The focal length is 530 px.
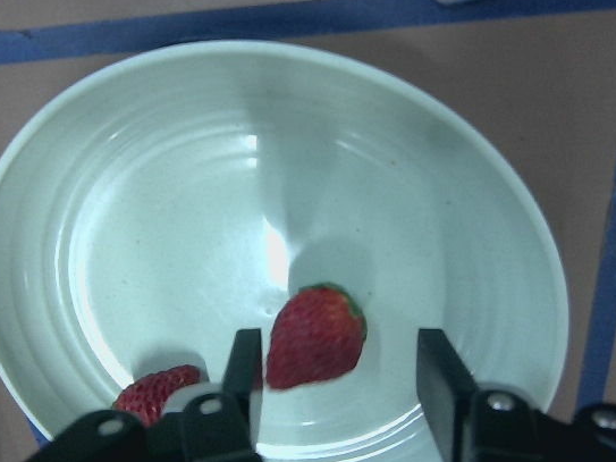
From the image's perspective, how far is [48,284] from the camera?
0.195m

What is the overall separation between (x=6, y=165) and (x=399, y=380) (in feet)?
0.520

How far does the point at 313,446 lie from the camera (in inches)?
8.88

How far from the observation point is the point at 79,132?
16.4cm

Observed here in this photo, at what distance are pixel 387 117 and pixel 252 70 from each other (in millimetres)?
41

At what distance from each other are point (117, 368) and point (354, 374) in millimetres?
96

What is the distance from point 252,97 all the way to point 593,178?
11.2 cm

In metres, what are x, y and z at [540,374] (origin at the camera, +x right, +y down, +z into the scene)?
(0.079, 0.049, 0.181)

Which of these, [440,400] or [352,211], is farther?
[352,211]

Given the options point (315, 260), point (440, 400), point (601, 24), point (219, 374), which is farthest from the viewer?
point (219, 374)

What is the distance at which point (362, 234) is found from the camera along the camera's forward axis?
0.599 ft

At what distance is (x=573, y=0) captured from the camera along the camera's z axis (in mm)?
149

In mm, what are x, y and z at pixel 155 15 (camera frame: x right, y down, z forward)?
(-46, -66, 161)

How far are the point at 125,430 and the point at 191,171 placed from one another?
0.314 feet

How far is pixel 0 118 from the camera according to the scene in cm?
18.1

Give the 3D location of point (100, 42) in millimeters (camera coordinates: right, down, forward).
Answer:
(-66, -60, 167)

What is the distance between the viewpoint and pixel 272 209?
0.182 metres

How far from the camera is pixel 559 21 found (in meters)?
0.152

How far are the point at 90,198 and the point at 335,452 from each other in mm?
142

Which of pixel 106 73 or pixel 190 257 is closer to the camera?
pixel 106 73

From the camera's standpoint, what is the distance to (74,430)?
104 mm

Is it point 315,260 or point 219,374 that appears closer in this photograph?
point 315,260

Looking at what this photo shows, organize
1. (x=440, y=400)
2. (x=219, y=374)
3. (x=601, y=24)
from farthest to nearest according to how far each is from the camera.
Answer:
(x=219, y=374), (x=601, y=24), (x=440, y=400)
